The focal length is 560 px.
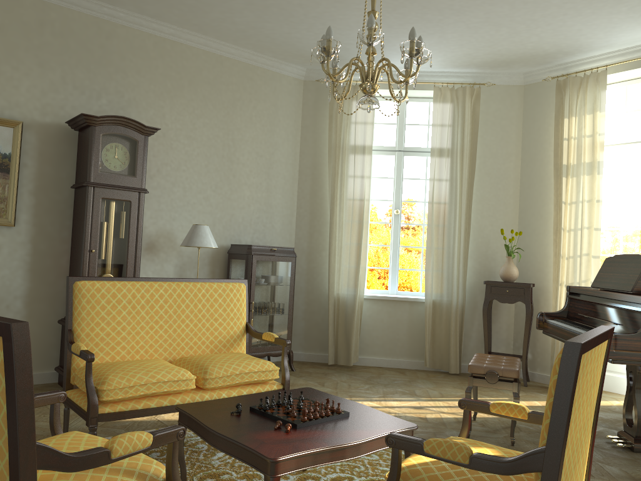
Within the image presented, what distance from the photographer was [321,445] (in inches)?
92.9

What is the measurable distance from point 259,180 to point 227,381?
3449mm

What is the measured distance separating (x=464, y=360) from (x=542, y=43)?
3.63 metres

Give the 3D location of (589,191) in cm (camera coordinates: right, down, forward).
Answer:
(283, -52, 585)

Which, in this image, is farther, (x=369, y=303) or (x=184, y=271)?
(x=369, y=303)

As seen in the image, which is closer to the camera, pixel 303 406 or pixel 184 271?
pixel 303 406

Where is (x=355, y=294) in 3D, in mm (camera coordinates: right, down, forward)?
(416, 636, 6522)

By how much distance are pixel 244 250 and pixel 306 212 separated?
1.25 metres

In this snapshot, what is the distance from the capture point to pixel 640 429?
4048 mm

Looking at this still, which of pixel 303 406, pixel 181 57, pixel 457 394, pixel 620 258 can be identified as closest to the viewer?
pixel 303 406

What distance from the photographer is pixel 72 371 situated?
3.41m

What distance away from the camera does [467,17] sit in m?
5.18

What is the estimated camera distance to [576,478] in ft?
6.38

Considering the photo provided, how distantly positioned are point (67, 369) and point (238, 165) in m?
3.46

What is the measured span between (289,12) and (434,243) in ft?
10.1

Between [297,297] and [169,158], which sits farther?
[297,297]

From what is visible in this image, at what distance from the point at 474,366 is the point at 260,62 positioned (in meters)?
4.26

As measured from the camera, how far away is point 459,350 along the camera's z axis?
21.5 feet

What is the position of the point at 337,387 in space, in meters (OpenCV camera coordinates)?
(0.17, 1.47, 5.55)

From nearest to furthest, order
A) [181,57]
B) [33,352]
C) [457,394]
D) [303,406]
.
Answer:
1. [303,406]
2. [33,352]
3. [457,394]
4. [181,57]

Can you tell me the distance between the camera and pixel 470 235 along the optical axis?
22.0ft

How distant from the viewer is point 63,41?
17.0 ft

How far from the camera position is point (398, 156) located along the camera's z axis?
7.10 metres
